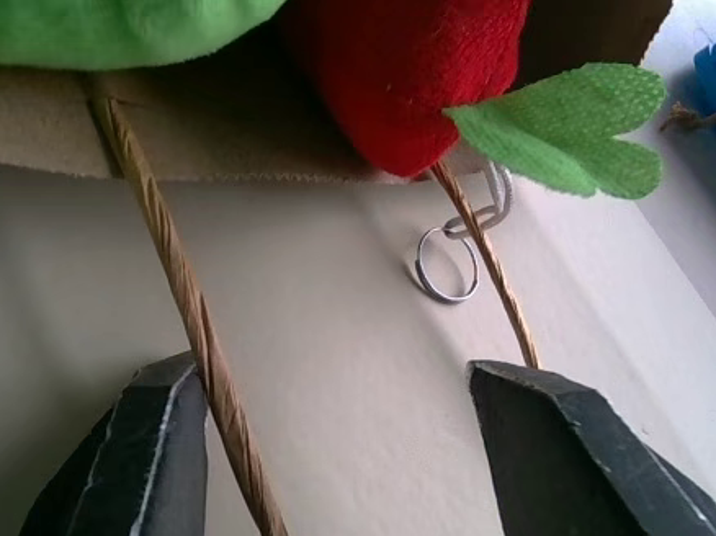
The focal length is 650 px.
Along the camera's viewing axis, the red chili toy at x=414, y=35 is 0.12 meters out.
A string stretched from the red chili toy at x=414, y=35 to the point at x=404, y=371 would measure 0.07 meters.
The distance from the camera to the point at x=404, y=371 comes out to 0.15 meters.
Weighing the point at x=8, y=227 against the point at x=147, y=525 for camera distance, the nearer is the point at x=147, y=525.
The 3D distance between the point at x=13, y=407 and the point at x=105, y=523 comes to 0.04 meters.
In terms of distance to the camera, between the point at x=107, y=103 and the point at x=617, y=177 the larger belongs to the point at x=617, y=177.
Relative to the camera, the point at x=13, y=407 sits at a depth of 0.09 meters.
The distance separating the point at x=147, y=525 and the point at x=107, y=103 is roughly 0.07 meters.
